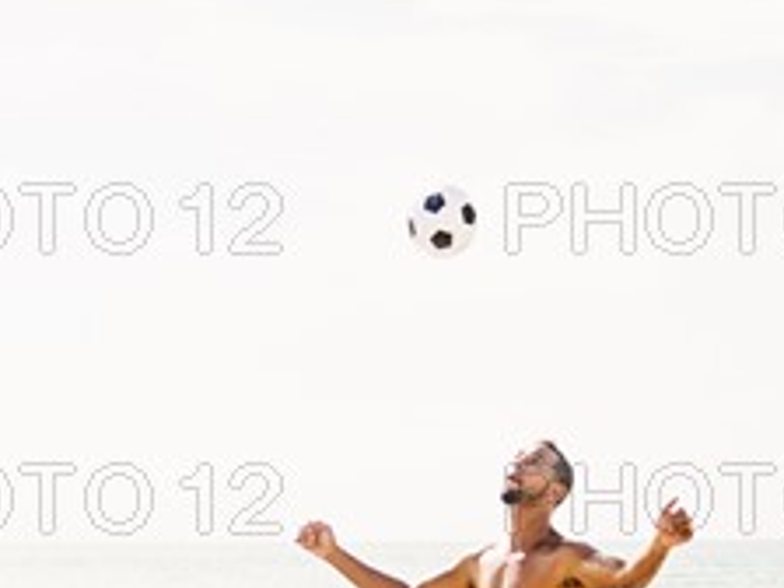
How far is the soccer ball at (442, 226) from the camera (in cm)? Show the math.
Opposite edges: (406, 222), (479, 222)
Actual span ≈ 29.9 cm
Span in pixels = 479 − 406 = 73 px
Focal length ≈ 2060 px
Distance = focal length × actual span ÷ span in pixels = 2060 × 29.9 ÷ 73 = 843.8 cm
